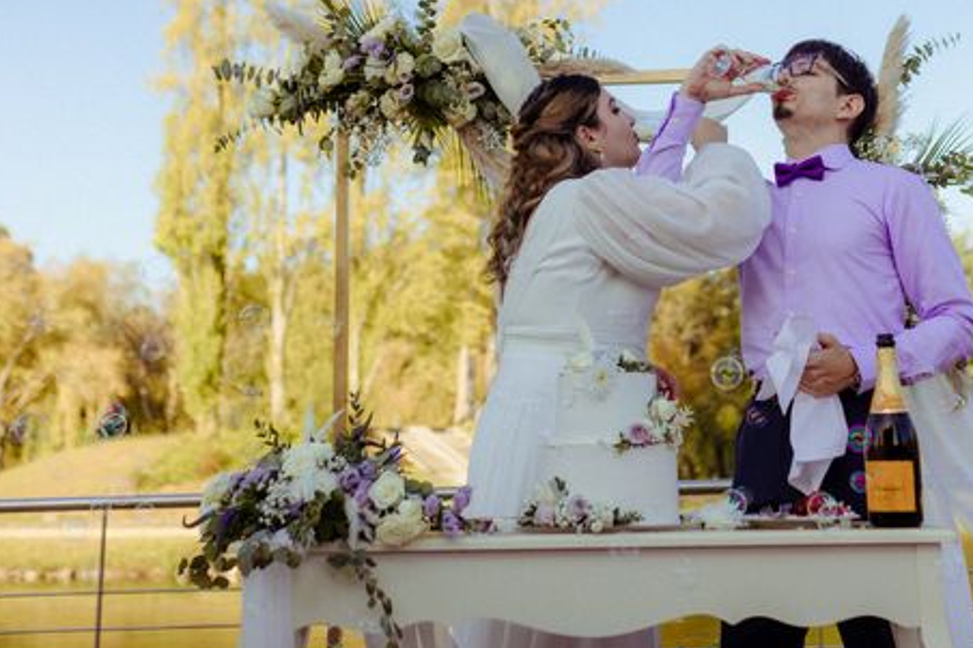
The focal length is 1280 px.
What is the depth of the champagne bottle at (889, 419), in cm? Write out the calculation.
Edges: (888, 333), (894, 527)
Physical size ≈ 30.5 cm
Apparent size = √((894 - 888)² + (527 - 333)²) = 194 px
Depth = focal length × physical size / apparent size = 1280 × 30.5 / 194 = 201.2 cm
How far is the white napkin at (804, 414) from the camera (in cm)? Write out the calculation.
Edges: (779, 328), (827, 473)
Physical size ≈ 28.7 cm
Apparent size = √((827 - 779)² + (473 - 328)²) = 153 px
Depth = focal length × physical size / apparent size = 1280 × 28.7 / 153 = 240.1 cm
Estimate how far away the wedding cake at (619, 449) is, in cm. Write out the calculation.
Edges: (620, 352), (620, 518)
Physical size ≈ 27.5 cm
Apparent size = 518 - 352 = 166 px
Depth = focal length × physical size / apparent size = 1280 × 27.5 / 166 = 212.0 cm
